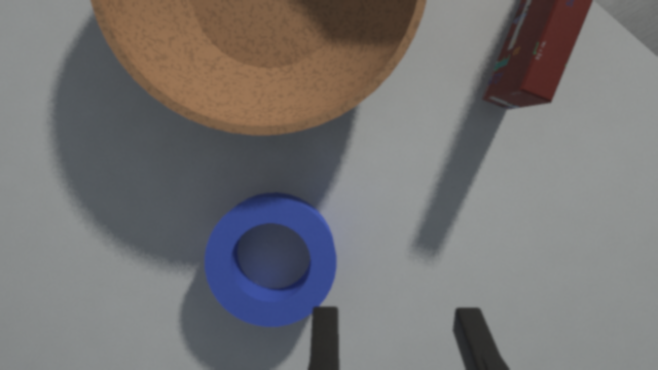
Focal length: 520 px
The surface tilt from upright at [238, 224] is 90°.
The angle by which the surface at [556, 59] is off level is 0°.
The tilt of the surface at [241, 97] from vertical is 45°.
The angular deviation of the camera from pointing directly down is 5°.
